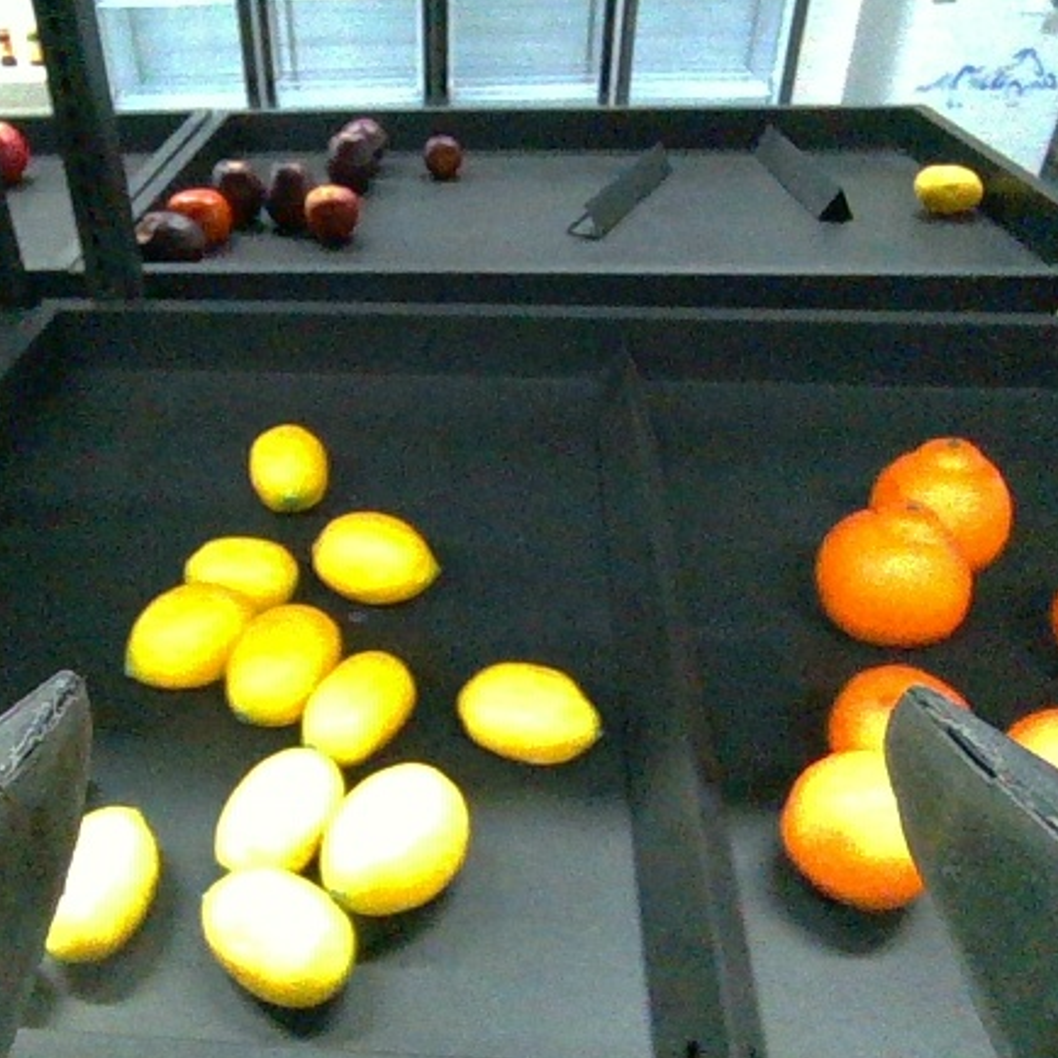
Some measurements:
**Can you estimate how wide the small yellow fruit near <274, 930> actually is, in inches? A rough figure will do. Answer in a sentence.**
The real-world width of the small yellow fruit near <274, 930> is close to 3 in.

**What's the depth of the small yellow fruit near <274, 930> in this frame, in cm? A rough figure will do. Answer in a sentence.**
From the lens, the small yellow fruit near <274, 930> is about 44 cm away.

